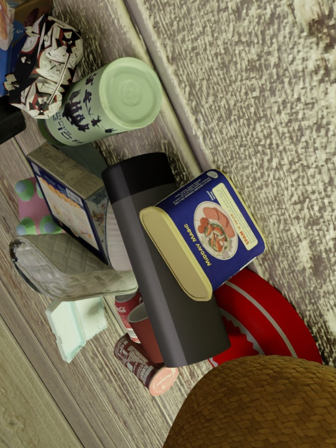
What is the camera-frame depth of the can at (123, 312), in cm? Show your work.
Edge pixels: (126, 294), (138, 343)
Real size across the line of sight ≈ 9.1 cm
Size in the image = √((138 - 126)² + (343 - 294)²) = 50 px
Focal length ≈ 570 px
Distance = focal length × real size / size in the image = 570 × 9.1 / 50 = 103.7 cm
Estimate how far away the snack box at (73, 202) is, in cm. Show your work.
Edge pixels: (56, 146), (108, 263)
Real size across the line of sight ≈ 18.6 cm
Size in the image = √((108 - 56)² + (263 - 146)²) = 128 px
Distance = focal length × real size / size in the image = 570 × 18.6 / 128 = 82.8 cm
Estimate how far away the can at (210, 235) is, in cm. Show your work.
Edge pixels: (177, 189), (231, 277)
Real size across the line of sight ≈ 11.2 cm
Size in the image = √((231 - 177)² + (277 - 189)²) = 103 px
Distance = focal length × real size / size in the image = 570 × 11.2 / 103 = 62.0 cm
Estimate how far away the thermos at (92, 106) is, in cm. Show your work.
Edge pixels: (43, 137), (159, 80)
Real size across the line of sight ≈ 15.8 cm
Size in the image = √((159 - 43)² + (137 - 80)²) = 129 px
Distance = focal length × real size / size in the image = 570 × 15.8 / 129 = 69.8 cm
